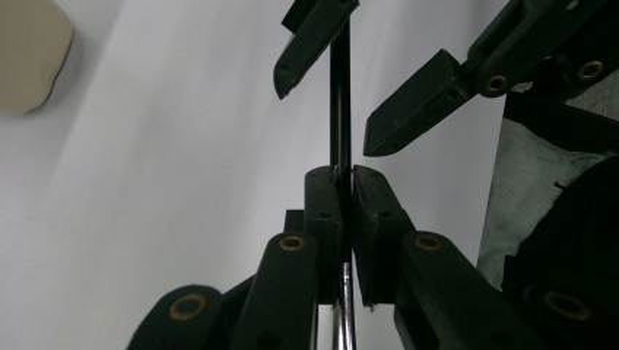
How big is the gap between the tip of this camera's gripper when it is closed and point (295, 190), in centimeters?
9.3

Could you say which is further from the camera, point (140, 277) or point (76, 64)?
point (76, 64)

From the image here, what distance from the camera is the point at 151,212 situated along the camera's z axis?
0.203 meters

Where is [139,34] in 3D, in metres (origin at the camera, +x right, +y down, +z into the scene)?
(-0.122, -0.101, 0.224)

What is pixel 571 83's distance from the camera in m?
0.088

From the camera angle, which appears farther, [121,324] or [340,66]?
[121,324]

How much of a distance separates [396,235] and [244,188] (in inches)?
5.86

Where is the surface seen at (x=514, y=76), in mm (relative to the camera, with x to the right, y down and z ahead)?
(58, -28, 89)

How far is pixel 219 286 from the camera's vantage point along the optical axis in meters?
0.195

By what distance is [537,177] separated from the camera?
295 mm

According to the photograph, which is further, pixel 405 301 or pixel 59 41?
pixel 59 41

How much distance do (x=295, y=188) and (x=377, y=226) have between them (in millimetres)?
138

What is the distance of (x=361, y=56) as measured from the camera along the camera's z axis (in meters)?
0.220

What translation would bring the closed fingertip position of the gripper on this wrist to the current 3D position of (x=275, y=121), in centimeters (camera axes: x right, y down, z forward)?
(-3.3, -4.3, 9.9)

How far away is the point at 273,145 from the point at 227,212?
0.174ft

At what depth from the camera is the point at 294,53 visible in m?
0.103

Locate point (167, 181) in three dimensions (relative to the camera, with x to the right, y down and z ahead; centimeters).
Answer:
(-9.3, 0.4, 20.6)

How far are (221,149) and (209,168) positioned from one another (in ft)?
0.048

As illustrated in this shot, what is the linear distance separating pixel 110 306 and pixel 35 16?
18.0 cm

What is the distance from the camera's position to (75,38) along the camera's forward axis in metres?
0.224

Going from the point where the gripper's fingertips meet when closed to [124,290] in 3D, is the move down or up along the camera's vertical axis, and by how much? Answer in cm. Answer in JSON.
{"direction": "down", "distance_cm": 6.4}

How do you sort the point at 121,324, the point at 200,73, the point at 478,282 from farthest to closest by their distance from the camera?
the point at 200,73 → the point at 121,324 → the point at 478,282

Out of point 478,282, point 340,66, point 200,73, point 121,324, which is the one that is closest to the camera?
point 478,282

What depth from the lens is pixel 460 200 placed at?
0.203 meters

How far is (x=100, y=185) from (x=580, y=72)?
245mm

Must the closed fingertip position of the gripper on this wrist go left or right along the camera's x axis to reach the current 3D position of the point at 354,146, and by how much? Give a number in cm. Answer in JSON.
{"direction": "right", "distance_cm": 2.0}

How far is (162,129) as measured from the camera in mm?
212
